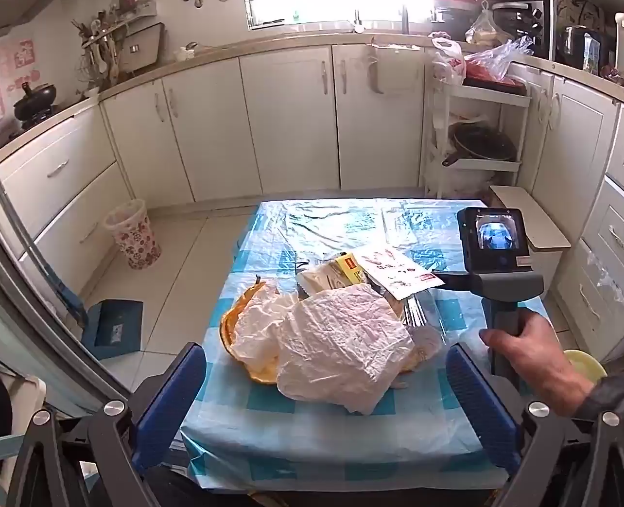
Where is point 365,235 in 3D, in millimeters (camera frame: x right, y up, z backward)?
(97, 33, -536)

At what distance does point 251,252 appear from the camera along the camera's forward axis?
527mm

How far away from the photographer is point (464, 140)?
1.02m

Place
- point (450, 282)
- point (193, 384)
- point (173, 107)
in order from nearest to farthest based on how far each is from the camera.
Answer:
1. point (193, 384)
2. point (450, 282)
3. point (173, 107)

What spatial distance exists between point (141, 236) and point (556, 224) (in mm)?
1616

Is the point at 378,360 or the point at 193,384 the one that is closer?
the point at 193,384

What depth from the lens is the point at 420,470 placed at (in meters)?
0.25

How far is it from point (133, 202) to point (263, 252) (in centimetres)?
102.9

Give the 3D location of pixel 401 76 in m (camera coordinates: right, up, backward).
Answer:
(0.313, 0.642, -0.911)

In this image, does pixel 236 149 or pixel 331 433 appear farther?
pixel 236 149

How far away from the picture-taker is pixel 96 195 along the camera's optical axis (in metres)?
1.14

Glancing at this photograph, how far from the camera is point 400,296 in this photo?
1.057ft

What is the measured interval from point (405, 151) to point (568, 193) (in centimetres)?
72.3

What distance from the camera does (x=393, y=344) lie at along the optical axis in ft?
0.93

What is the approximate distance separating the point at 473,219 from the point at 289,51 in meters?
1.04

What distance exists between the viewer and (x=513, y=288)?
0.27 metres

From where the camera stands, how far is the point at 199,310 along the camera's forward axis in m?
1.01

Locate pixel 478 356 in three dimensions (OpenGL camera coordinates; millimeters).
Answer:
(210, -130, -321)

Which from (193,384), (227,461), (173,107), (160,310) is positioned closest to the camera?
(193,384)

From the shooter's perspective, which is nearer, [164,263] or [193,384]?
[193,384]

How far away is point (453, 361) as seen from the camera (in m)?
0.10

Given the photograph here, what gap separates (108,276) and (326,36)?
4.621 ft

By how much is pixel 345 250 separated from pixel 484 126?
1009mm
